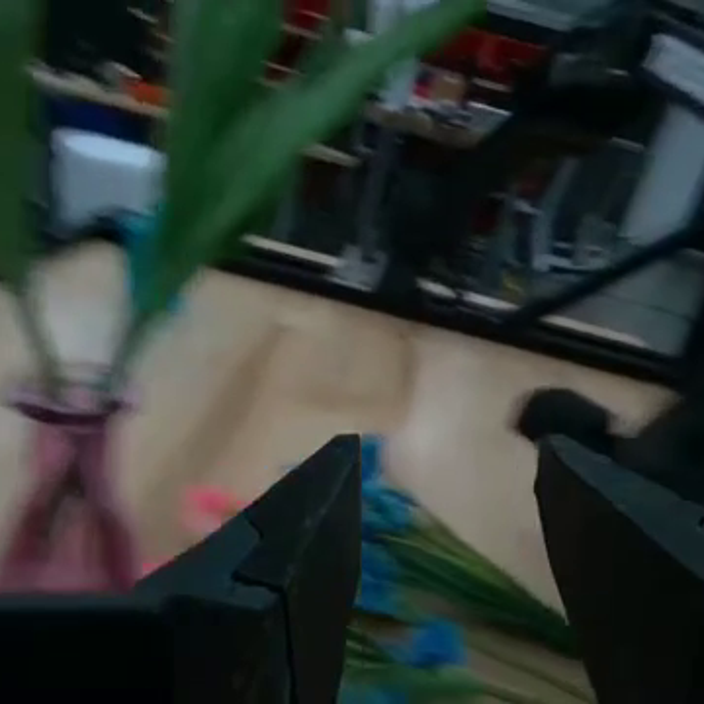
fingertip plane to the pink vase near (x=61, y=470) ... 6 cm.
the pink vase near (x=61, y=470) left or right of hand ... Left.
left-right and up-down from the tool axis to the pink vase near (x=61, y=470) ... Left: 11 cm; down: 4 cm.
